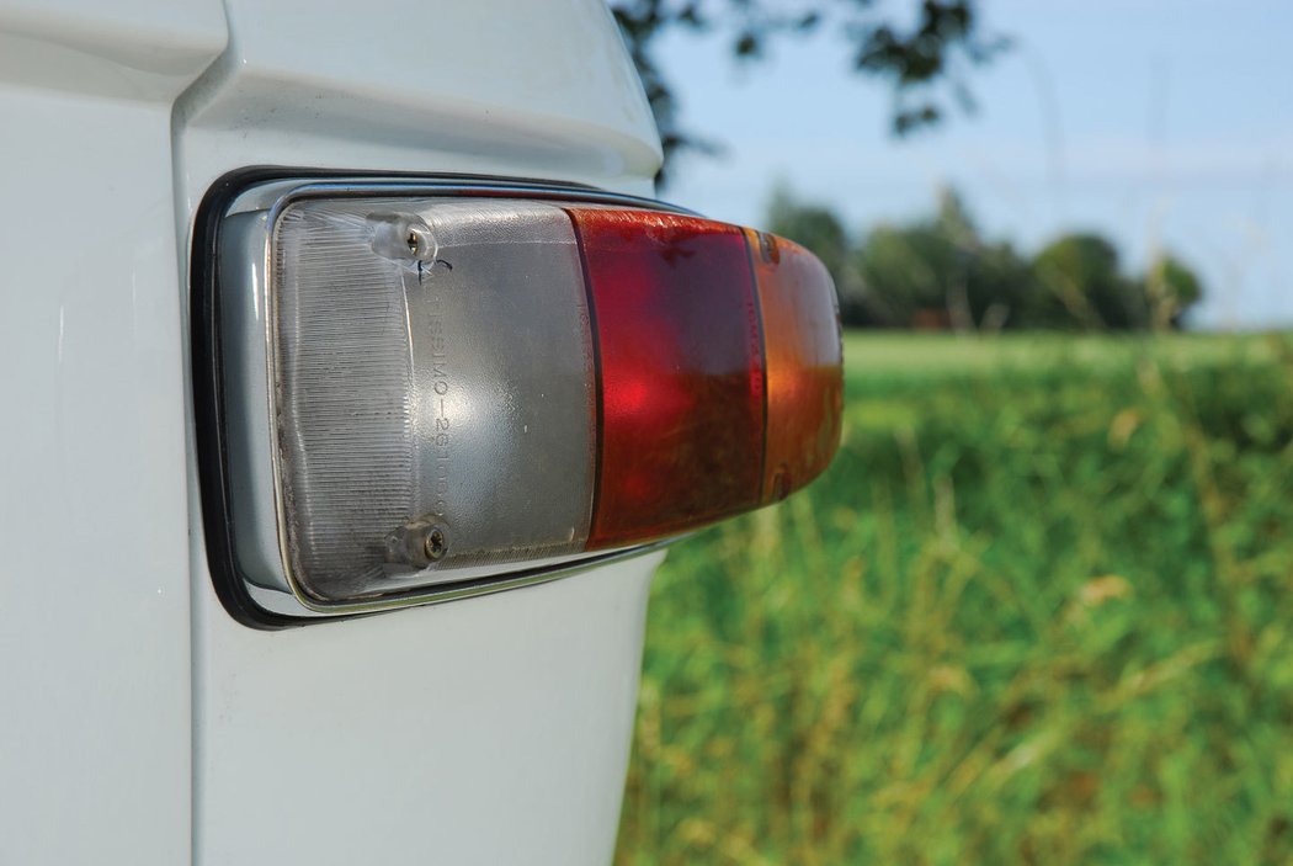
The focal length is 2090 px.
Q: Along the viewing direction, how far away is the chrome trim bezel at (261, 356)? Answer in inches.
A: 23 in.
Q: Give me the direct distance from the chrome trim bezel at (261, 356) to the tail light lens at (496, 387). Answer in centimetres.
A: 7 cm.
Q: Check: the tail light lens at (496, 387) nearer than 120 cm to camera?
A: Yes.
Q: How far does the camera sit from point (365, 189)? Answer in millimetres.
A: 619 mm.
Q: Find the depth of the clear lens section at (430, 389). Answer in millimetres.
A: 598 mm.
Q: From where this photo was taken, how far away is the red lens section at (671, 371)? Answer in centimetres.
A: 66 cm.
